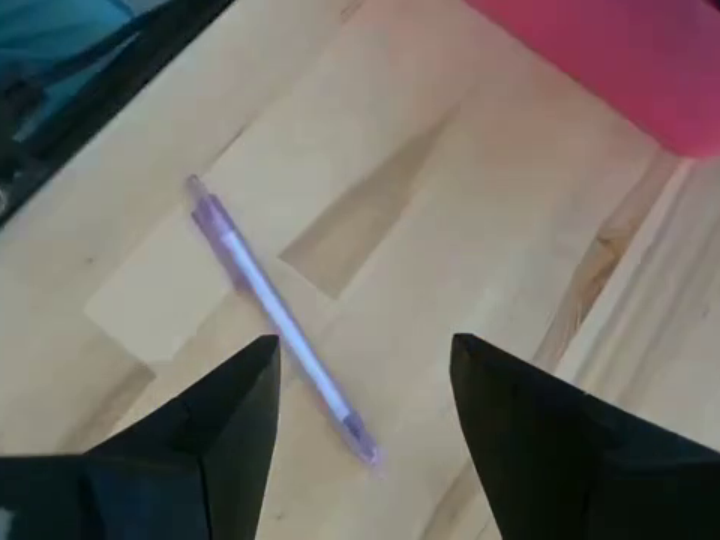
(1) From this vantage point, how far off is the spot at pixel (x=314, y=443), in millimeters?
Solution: 195 mm
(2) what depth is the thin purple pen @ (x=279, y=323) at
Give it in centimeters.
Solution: 20 cm
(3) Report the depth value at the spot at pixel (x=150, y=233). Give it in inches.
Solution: 8 in
